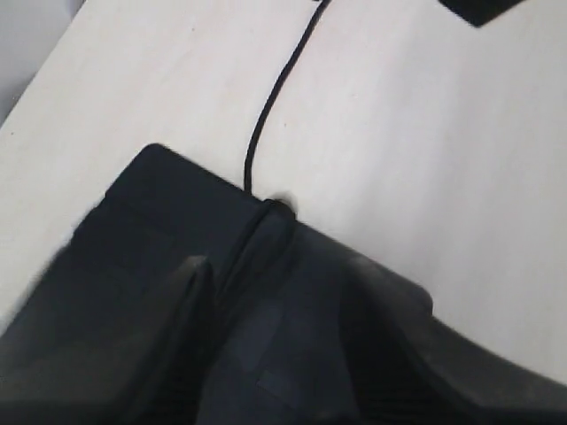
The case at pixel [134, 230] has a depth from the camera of 35.8 centimetres.
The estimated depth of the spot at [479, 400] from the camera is 6.3 centimetres.
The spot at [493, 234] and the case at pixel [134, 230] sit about 29.4 centimetres from each other.
